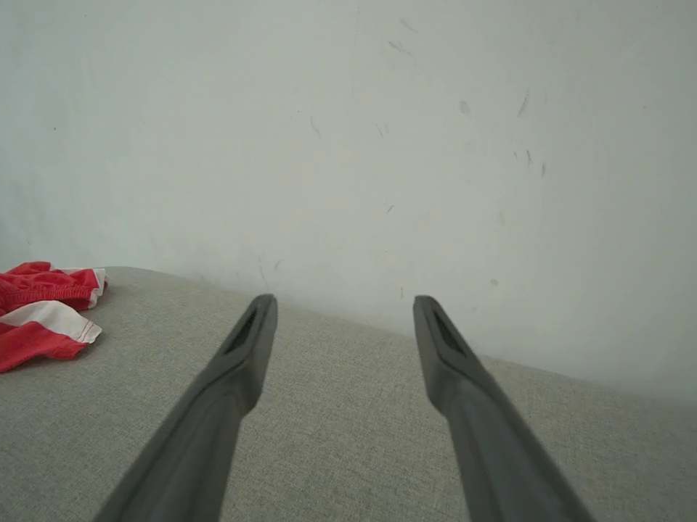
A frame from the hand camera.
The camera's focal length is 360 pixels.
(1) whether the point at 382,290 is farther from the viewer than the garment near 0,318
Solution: yes
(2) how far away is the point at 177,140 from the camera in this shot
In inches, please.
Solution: 23.7 inches
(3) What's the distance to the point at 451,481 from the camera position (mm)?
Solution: 254 millimeters
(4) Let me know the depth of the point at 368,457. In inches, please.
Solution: 10.5 inches
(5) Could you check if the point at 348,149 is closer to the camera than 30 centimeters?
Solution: no
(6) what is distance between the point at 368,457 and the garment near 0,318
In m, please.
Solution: 0.397 meters
